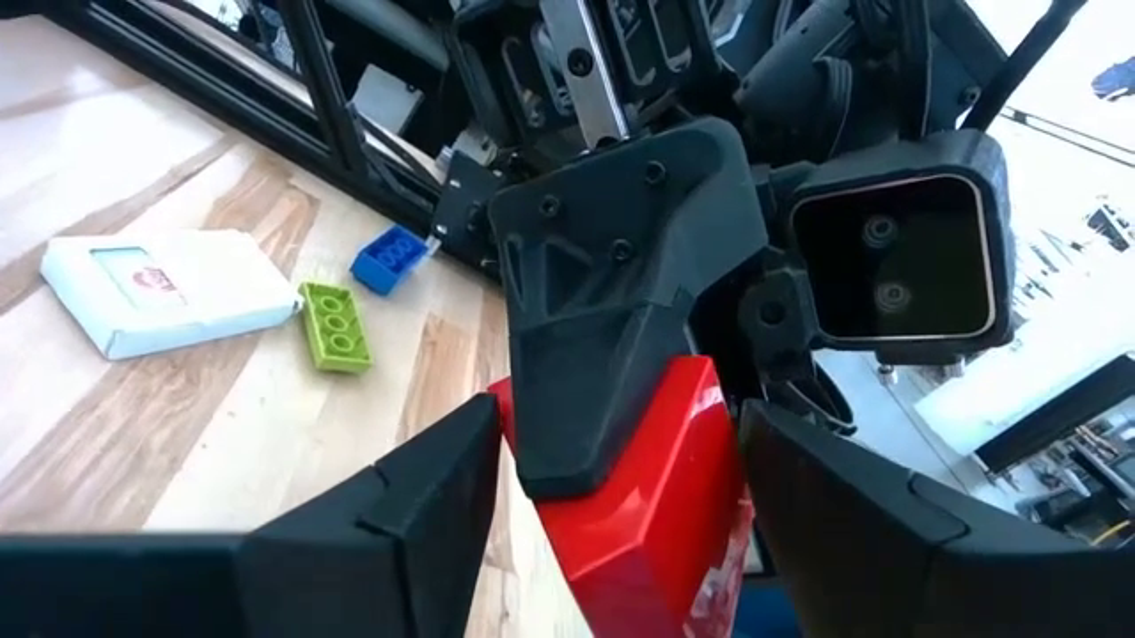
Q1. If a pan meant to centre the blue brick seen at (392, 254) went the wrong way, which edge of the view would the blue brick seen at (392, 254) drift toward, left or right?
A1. left

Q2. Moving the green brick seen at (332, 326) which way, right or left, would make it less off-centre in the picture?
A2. right

